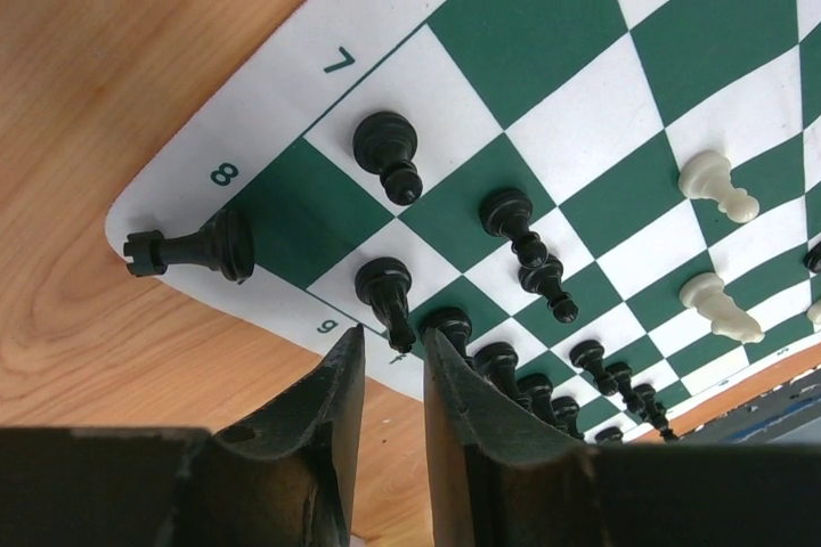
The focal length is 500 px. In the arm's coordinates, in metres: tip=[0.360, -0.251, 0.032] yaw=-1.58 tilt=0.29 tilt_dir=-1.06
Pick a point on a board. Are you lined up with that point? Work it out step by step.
Board: pixel (249, 108)
Where the gripper would land: (394, 335)
Gap right in the picture ~ -0.030 m
Gap up in the picture ~ 0.068 m
Picture right, in the arm's axes = (cos(yaw), sin(yaw)) = (cos(-1.58), sin(-1.58)) = (-0.009, -1.000)
Picture up, in the arm's axes = (-sin(yaw), cos(yaw)) = (1.000, -0.009)
Move = gap right * picture right + gap up * picture up = -0.030 * (-0.009, -1.000) + 0.068 * (1.000, -0.009) = (0.068, 0.029) m
Goal = tip + move = (0.360, -0.251) + (0.068, 0.029) = (0.428, -0.222) m
Distance to move = sqrt(0.068**2 + 0.029**2) = 0.074 m
Lined up (within 0.02 m)? 0.074 >= 0.02, so no
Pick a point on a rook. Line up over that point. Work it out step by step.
Rook: pixel (192, 243)
Where the gripper would land: (394, 335)
Gap right in the picture ~ -0.048 m
Gap up in the picture ~ 0.041 m
Picture right, in the arm's axes = (cos(yaw), sin(yaw)) = (cos(-1.58), sin(-1.58)) = (-0.009, -1.000)
Picture up, in the arm's axes = (-sin(yaw), cos(yaw)) = (1.000, -0.009)
Move = gap right * picture right + gap up * picture up = -0.048 * (-0.009, -1.000) + 0.041 * (1.000, -0.009) = (0.041, 0.048) m
Goal = tip + move = (0.360, -0.251) + (0.041, 0.048) = (0.401, -0.203) m
Distance to move = sqrt(0.041**2 + 0.048**2) = 0.063 m
Lined up to begin with (within 0.02 m)? 0.063 >= 0.02, so no
